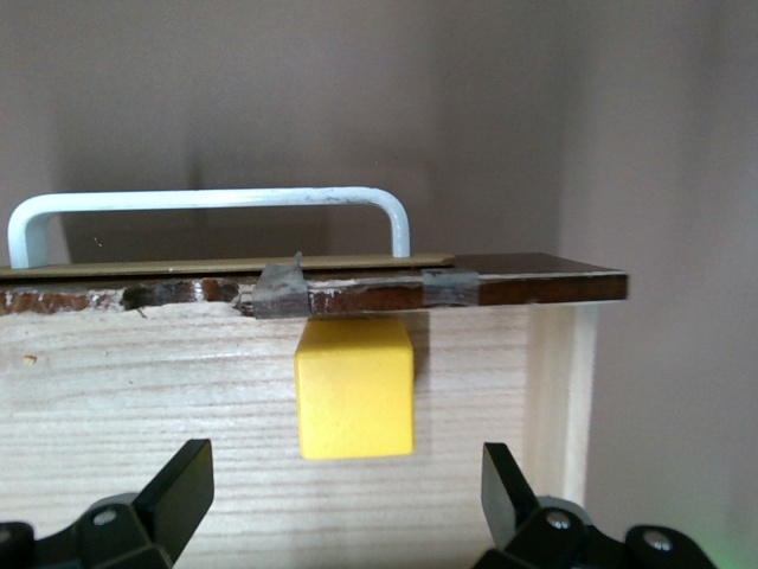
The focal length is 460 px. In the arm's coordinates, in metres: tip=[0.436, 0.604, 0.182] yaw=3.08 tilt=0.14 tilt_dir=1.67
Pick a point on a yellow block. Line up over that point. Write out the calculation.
Yellow block: pixel (353, 362)
Going straight down, the gripper lands at: (353, 410)
Error right in the image ≈ 0.000 m
Error up in the image ≈ 0.022 m
Image right, in the arm's axes = (cos(yaw), sin(yaw)) = (cos(3.08), sin(3.08)) = (-0.998, 0.062)
Image up, in the arm's axes = (-sin(yaw), cos(yaw)) = (-0.062, -0.998)
Move = error right * image right + error up * image up = 0.000 * (-0.998, 0.062) + 0.022 * (-0.062, -0.998) = (-0.001, -0.022) m
Goal = tip + move = (0.436, 0.604) + (-0.001, -0.022) = (0.435, 0.582) m
Length of the move = sqrt((-0.001)^2 + (-0.022)^2) = 0.022 m
Lined up to begin with (within 0.02 m)? 0.022 >= 0.02, so no
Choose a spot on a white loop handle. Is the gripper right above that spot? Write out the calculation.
White loop handle: pixel (27, 225)
Going straight down, the gripper lands at: (353, 410)
Error right in the image ≈ -0.134 m
Error up in the image ≈ 0.077 m
Image right, in the arm's axes = (cos(yaw), sin(yaw)) = (cos(3.08), sin(3.08)) = (-0.998, 0.062)
Image up, in the arm's axes = (-sin(yaw), cos(yaw)) = (-0.062, -0.998)
Move = error right * image right + error up * image up = -0.134 * (-0.998, 0.062) + 0.077 * (-0.062, -0.998) = (0.129, -0.085) m
Goal = tip + move = (0.436, 0.604) + (0.129, -0.085) = (0.565, 0.519) m
Length of the move = sqrt(0.129^2 + (-0.085)^2) = 0.154 m
Lined up (within 0.02 m)? 0.154 >= 0.02, so no
